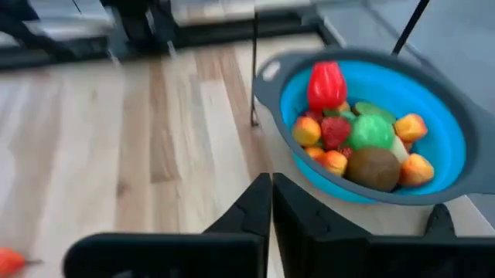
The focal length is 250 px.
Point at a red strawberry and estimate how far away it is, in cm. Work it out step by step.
Position in the image: (336, 126)
Opposite edges: (322, 133), (349, 133)
Span in the image = 349 − 322 = 27 px
Physical span ≈ 2.9 cm
Depth = focal length × physical span ÷ span in the image = 250 × 2.9 ÷ 27 = 26.9 cm
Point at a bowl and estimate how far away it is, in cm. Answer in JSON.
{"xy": [389, 83], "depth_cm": 30.5}
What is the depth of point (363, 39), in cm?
203.3
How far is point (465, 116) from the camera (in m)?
0.246
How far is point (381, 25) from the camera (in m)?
2.160
